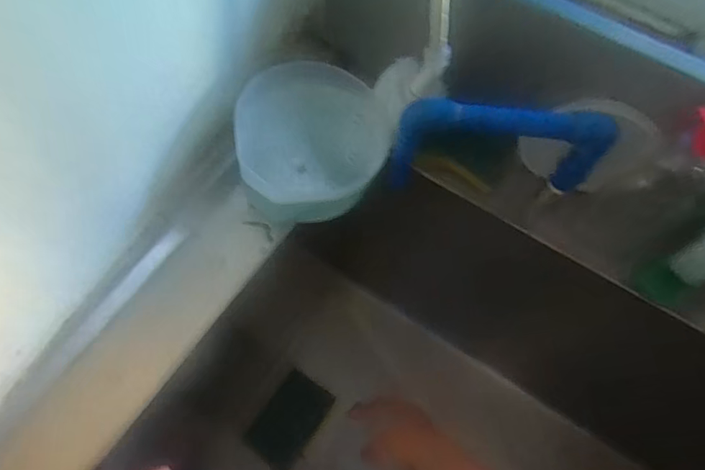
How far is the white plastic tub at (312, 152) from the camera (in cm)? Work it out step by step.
Opposite edges: (312, 60), (312, 222)
True span ≈ 15.8 cm
Apparent span = 222 - 60 = 162 px
Focal length ≈ 450 px
Distance from the camera = focal length × true span / apparent span = 450 × 15.8 / 162 = 43.9 cm
